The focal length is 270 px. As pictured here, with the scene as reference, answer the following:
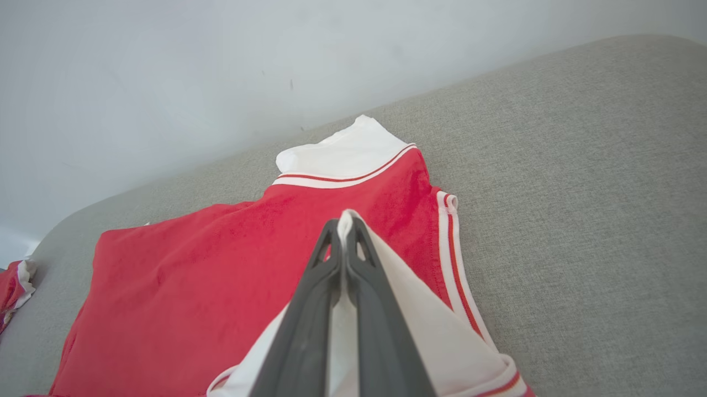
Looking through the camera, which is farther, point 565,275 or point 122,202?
point 122,202

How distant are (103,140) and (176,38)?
0.32m

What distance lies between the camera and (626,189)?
0.612 ft

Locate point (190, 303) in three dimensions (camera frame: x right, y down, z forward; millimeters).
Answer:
(-154, 80, 252)

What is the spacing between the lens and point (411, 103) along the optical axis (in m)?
0.33

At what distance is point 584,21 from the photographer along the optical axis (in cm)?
38.2

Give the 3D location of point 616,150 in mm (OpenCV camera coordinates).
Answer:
(207, -54, 205)

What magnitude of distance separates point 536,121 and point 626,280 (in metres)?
0.15

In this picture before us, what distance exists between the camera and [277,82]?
0.46 meters

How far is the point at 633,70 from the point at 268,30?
1.469 ft

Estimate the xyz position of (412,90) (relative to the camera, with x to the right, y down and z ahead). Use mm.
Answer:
(102, -226, 472)

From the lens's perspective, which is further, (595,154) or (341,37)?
(341,37)

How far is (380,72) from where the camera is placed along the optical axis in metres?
0.45

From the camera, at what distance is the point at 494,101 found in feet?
0.92

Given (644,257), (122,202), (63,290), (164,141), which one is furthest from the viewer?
(164,141)

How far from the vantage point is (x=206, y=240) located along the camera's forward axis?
282 millimetres

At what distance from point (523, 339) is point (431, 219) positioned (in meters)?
0.10

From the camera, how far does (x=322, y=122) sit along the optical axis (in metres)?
0.53

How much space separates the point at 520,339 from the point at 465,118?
21.1 cm

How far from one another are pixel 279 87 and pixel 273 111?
49 mm

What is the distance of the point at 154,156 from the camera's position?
589mm

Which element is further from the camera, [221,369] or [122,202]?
[122,202]

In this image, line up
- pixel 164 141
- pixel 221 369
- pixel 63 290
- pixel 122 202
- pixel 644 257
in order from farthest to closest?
pixel 164 141 > pixel 122 202 > pixel 63 290 > pixel 221 369 > pixel 644 257
